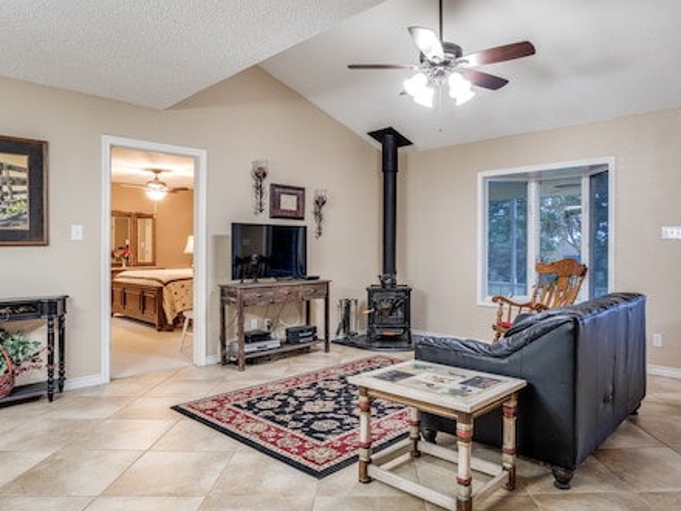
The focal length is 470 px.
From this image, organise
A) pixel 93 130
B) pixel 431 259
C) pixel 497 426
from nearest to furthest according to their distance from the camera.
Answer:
pixel 497 426 → pixel 93 130 → pixel 431 259

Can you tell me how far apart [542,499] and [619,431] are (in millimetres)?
1121

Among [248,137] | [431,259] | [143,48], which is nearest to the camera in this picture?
[143,48]

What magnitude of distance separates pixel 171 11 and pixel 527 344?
2549 millimetres

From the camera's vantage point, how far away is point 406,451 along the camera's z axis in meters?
2.57

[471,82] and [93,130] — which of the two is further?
[93,130]

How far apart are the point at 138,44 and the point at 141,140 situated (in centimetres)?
136

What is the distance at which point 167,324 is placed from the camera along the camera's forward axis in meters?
6.52

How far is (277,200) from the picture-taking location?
203 inches

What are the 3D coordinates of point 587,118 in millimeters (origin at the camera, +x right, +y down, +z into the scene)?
(2412, -1333, 4498)

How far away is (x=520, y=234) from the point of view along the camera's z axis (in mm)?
5490

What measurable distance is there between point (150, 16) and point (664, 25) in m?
3.41

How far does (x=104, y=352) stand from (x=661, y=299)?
487 cm

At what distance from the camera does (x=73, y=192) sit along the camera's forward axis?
396cm

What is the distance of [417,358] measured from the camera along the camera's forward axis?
2677 millimetres

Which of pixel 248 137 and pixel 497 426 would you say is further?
pixel 248 137

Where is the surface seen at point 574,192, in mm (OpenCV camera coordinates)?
(2609, -694, 5115)

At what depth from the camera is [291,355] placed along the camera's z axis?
4964mm

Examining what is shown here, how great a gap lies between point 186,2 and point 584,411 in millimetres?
2842

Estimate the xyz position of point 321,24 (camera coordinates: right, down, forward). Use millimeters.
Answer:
(-103, -1329, 2769)

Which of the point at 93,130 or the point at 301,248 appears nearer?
the point at 93,130

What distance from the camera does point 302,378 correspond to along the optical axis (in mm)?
4023

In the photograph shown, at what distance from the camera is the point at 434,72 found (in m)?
3.24
